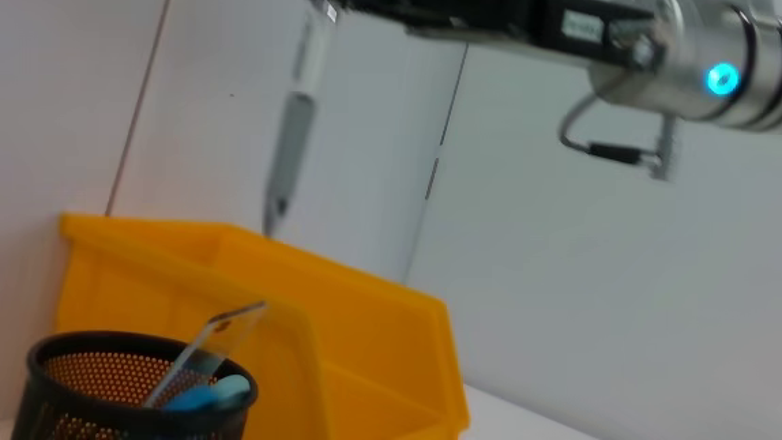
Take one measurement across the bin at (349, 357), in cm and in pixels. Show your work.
Real span ~ 24.6 cm
Opposite edges: (67, 270), (468, 414)
Span in the image = sqrt((468 - 67)**2 + (414 - 270)**2) = 426 px
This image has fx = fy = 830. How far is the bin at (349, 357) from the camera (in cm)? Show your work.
Depth = focal length * real span / span in the image = 830 * 24.6 / 426 = 47.9 cm
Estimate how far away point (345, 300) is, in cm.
53.2
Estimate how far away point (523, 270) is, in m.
0.812
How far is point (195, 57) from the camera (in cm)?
53.8
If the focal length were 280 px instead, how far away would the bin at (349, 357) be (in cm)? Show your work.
Depth = focal length * real span / span in the image = 280 * 24.6 / 426 = 16.2 cm
